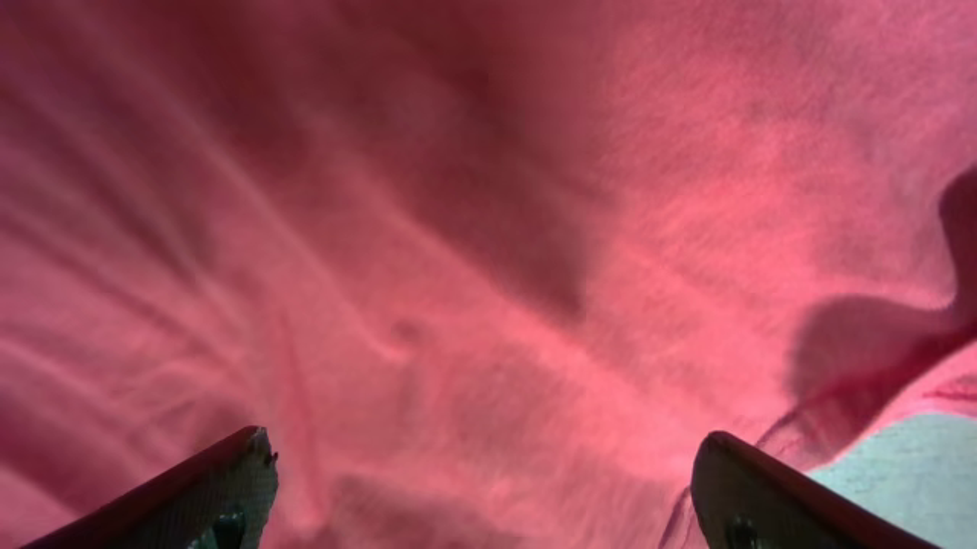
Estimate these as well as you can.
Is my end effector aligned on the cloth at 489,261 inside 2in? yes
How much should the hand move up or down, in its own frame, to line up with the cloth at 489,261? up: 0.9in
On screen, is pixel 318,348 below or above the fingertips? above
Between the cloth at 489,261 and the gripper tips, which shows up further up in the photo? the cloth at 489,261
